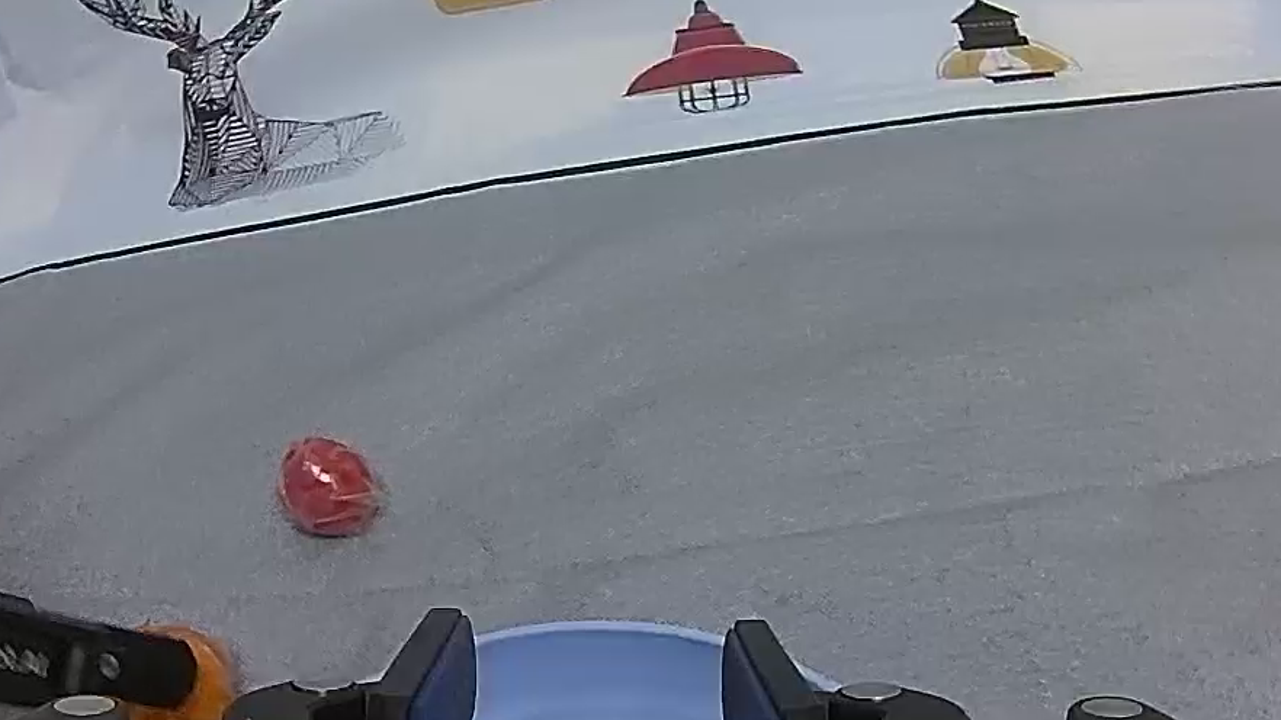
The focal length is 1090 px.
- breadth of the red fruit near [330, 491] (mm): 33
